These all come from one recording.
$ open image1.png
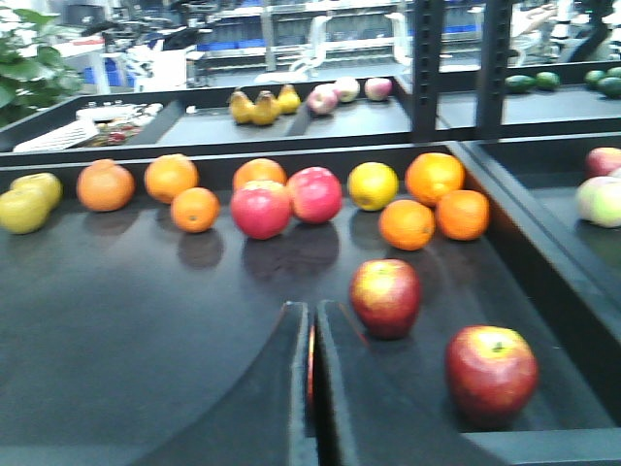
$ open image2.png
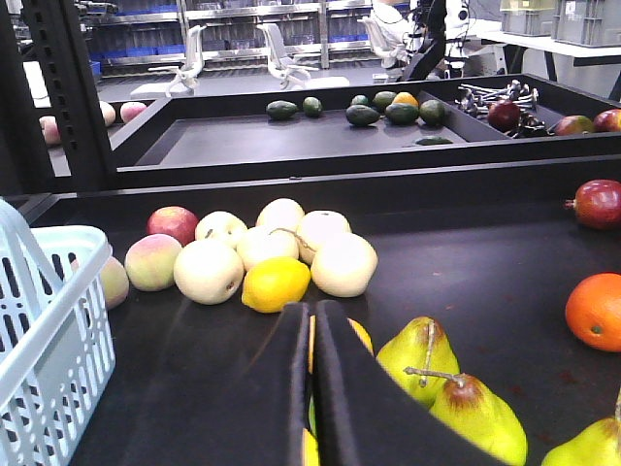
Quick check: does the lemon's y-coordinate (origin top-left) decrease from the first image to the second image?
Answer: no
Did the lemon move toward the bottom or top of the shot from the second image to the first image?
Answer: top
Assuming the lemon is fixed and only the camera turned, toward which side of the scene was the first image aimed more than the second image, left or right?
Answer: left
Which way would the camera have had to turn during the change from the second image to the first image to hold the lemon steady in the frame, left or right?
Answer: right
